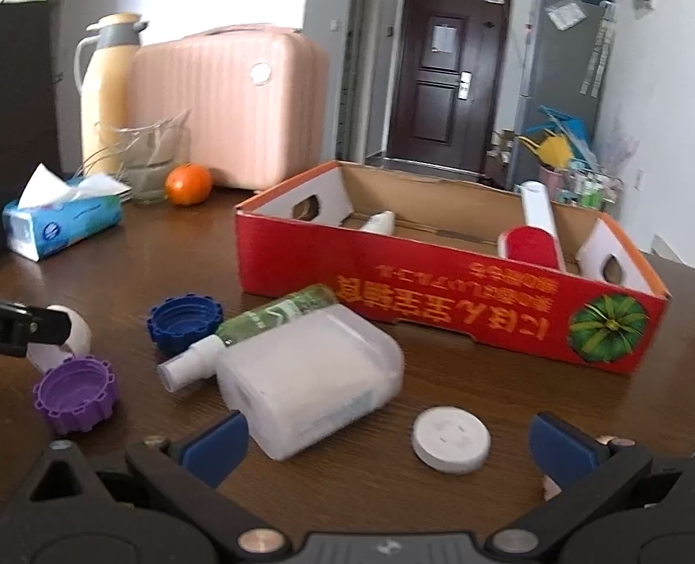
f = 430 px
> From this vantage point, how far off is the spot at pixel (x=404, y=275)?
29.7 centimetres
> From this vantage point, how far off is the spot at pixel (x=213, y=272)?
38.6 centimetres
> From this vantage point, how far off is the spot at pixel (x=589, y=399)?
25.0 centimetres
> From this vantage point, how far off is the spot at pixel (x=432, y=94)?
437.0 centimetres
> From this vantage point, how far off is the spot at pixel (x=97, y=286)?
35.2 centimetres
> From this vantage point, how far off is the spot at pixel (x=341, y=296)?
32.2 centimetres
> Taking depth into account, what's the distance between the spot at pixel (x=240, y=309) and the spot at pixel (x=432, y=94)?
465.0 centimetres
